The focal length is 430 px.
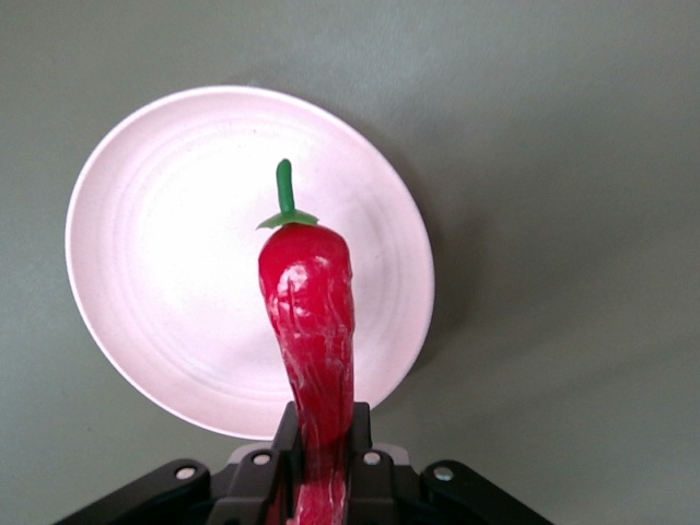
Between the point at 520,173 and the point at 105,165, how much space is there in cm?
21.0

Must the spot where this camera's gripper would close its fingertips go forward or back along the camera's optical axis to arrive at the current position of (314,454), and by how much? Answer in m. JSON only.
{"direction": "back", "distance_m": 0.033}

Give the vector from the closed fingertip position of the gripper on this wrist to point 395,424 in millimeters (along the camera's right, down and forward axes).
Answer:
(37, 39, 107)

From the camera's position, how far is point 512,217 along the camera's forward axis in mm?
223

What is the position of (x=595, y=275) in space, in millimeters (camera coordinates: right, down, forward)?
(131, 4, 228)

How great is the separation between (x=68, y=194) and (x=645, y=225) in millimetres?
318

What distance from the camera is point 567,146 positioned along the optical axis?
20.9 centimetres

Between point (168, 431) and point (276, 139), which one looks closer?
point (276, 139)

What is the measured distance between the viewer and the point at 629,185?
8.33 inches

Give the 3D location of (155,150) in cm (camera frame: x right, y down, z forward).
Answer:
(-10.1, -6.0, 21.5)

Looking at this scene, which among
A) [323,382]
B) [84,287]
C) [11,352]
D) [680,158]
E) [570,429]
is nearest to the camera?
[323,382]

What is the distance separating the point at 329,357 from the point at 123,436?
25.6 centimetres

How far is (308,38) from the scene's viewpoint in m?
0.205

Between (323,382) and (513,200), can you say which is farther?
(513,200)

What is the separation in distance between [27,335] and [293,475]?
0.812 ft

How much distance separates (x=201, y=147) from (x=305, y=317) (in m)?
0.143

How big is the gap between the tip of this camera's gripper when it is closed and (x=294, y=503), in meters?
0.034

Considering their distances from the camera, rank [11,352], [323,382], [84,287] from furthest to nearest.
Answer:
[11,352] > [84,287] > [323,382]

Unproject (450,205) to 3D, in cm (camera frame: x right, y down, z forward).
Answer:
(5.1, -3.3, 22.4)

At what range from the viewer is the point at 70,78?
22.2cm

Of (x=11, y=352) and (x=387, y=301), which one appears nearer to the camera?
(x=387, y=301)

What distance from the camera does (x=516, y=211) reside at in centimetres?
22.2

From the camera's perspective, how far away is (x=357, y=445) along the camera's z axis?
0.423 ft

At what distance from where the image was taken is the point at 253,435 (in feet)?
0.835

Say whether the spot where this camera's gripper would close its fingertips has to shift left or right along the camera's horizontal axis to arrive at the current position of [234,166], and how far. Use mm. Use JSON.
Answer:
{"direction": "left", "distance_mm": 52}

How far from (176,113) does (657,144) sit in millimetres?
233

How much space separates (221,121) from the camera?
8.15 inches
